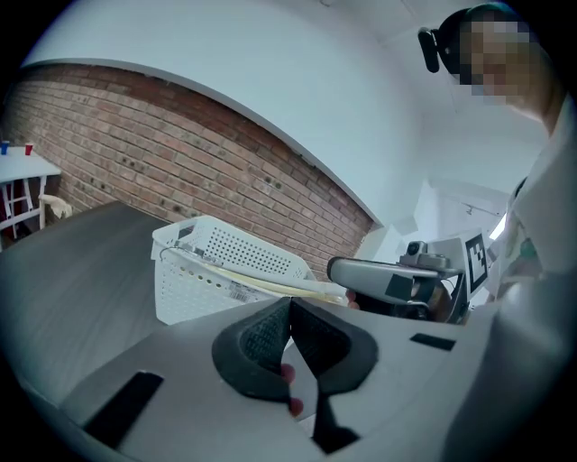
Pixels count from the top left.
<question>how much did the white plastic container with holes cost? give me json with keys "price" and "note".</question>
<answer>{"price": null, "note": "can't tell the price from the photo"}</answer>
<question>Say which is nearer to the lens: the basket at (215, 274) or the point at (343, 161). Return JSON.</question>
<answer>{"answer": "basket at (215, 274)"}</answer>
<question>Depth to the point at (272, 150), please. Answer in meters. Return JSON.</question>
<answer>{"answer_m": 0.706}</answer>
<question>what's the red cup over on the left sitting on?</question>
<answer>a white table</answer>
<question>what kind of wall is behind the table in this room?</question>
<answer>it's a brick wall on the lower part with a plain pale wall above it.</answer>
